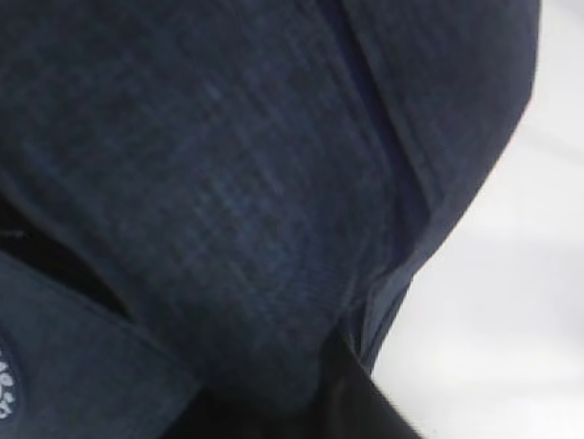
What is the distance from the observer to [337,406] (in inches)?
3.42

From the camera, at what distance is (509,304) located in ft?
1.003

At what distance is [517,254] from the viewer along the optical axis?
320mm

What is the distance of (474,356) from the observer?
288 millimetres

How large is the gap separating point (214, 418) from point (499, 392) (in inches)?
8.99

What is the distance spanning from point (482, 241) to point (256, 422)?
0.830 ft

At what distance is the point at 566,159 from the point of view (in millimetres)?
359

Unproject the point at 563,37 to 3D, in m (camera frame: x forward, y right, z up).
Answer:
(0.406, 0.169, 0.113)

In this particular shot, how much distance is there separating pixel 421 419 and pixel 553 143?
18.0cm

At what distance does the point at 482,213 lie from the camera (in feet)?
1.066

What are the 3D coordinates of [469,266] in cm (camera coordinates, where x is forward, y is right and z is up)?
(30.9, 8.4, -2.2)

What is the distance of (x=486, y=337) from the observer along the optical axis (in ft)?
0.966

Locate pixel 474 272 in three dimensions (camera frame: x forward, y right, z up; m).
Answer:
(0.308, 0.086, -0.025)

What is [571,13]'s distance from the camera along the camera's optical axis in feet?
1.376

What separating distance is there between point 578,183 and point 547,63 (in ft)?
0.270

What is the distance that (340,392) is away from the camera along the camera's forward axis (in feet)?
0.297
